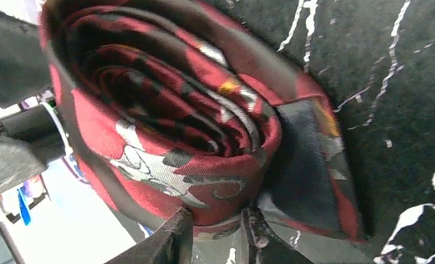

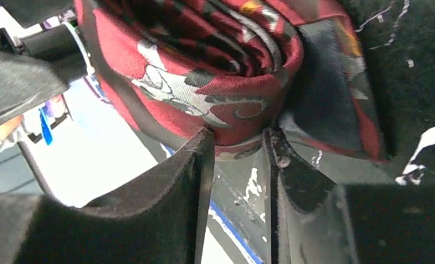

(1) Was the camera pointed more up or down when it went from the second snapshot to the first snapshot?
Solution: up
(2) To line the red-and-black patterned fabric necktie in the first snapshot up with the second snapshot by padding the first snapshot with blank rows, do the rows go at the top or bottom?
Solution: bottom
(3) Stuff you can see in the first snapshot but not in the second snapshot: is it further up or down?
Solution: up
